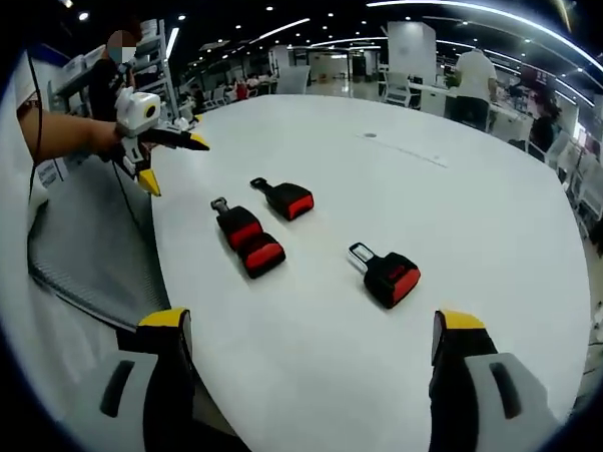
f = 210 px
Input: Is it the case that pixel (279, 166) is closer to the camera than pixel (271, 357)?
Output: nope
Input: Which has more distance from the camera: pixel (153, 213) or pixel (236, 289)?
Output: pixel (153, 213)
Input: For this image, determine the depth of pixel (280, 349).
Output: approx. 7.3 inches
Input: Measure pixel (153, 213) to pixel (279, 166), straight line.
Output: approx. 12.4 inches
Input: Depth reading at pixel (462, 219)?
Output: approx. 11.9 inches
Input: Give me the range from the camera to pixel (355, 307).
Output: approx. 8.4 inches
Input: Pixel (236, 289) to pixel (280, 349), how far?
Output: approx. 3.7 inches
